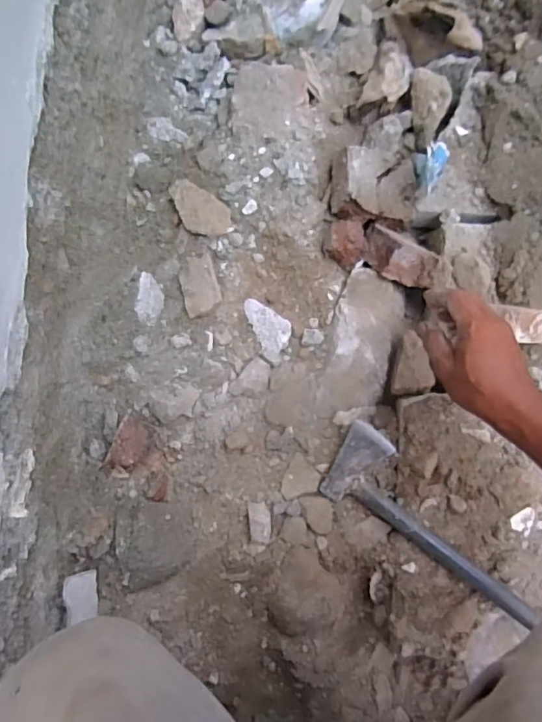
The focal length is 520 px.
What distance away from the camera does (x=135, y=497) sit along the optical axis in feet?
2.000

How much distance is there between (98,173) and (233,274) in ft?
0.689

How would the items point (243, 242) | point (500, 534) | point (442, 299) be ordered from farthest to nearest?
point (243, 242), point (500, 534), point (442, 299)

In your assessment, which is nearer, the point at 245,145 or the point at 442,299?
the point at 442,299

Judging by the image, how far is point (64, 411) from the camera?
592 millimetres

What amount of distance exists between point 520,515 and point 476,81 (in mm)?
545

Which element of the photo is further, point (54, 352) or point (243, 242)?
point (243, 242)

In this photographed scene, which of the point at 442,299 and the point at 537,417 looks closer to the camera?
the point at 537,417

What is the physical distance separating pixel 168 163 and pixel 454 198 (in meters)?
0.377

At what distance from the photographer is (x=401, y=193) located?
2.186 feet

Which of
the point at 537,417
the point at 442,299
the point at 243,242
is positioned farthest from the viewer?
the point at 243,242

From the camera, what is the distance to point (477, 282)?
2.023 feet

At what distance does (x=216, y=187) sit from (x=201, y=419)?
299 mm

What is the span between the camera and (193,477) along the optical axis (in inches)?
24.07

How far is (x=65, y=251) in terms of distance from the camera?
1.933 feet

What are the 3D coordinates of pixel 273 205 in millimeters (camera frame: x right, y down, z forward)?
(4, -200, 664)

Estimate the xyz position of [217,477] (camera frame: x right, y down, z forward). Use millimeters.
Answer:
(-63, 137, 605)

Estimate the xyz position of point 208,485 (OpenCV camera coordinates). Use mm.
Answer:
(-72, 146, 603)

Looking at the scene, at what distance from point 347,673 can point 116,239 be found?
0.583 metres

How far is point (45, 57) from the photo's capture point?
1.662 ft

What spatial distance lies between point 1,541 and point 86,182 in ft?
1.343

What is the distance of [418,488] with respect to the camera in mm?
575

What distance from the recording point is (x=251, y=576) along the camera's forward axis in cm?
57.8
